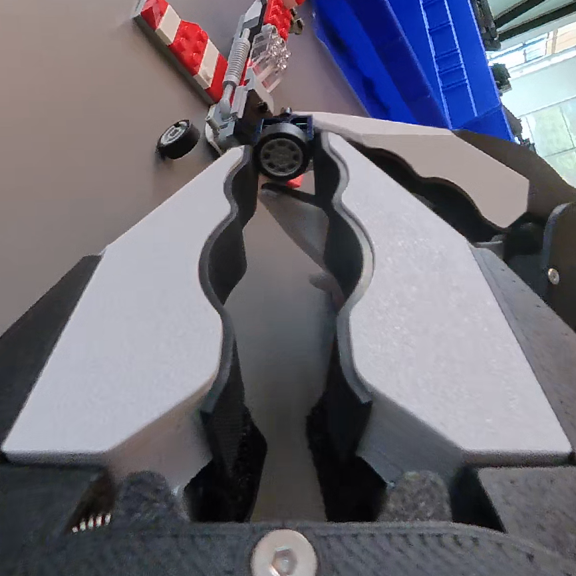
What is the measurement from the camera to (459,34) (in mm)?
559

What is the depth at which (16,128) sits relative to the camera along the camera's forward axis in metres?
0.134

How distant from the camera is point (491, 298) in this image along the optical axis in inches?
3.44

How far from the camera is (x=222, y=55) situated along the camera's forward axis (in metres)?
0.244

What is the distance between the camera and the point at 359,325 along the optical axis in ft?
0.272

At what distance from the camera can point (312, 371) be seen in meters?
0.252

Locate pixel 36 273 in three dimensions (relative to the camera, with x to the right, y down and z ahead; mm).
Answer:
(-62, -5, 132)

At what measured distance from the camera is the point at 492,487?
6.5cm

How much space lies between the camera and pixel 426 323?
0.083m

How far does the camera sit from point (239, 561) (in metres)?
0.056
